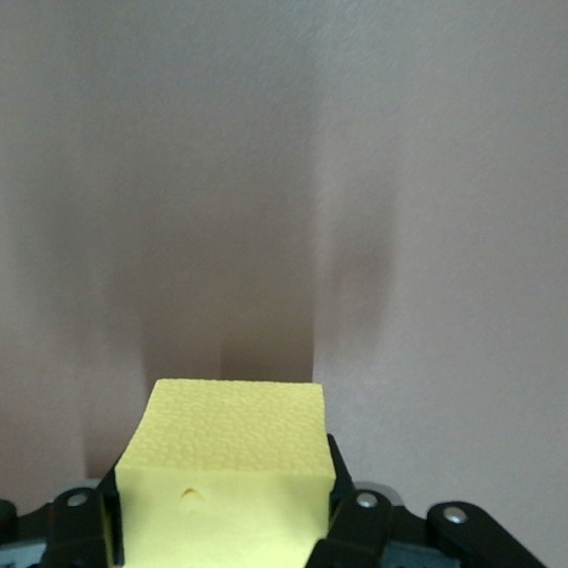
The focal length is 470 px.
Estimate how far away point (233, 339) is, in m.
0.19
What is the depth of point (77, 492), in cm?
11.7
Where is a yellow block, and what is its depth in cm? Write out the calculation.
Pixel: (226, 476)
Endpoints: (117, 481), (333, 481)
Apparent size = 333 - 117 = 216 px
True size ≈ 5.5 cm
Distance from the camera = focal length · true size / apparent size = 470 · 5.5 / 216 = 12.0 cm
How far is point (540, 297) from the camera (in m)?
0.18
